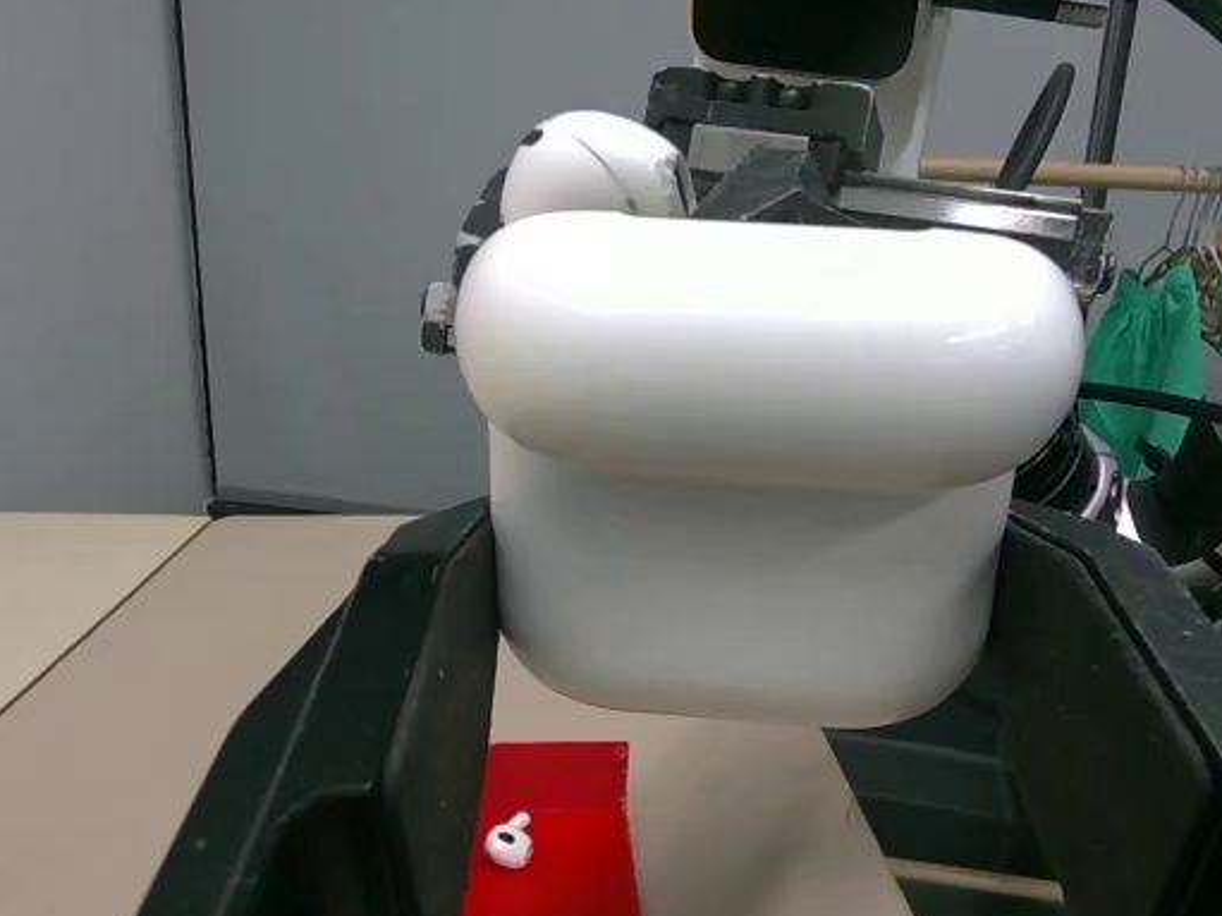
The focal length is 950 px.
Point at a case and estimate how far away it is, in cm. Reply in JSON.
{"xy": [756, 477], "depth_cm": 7.8}
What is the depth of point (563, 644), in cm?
9.3
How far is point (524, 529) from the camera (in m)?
0.09
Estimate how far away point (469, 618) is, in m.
0.09
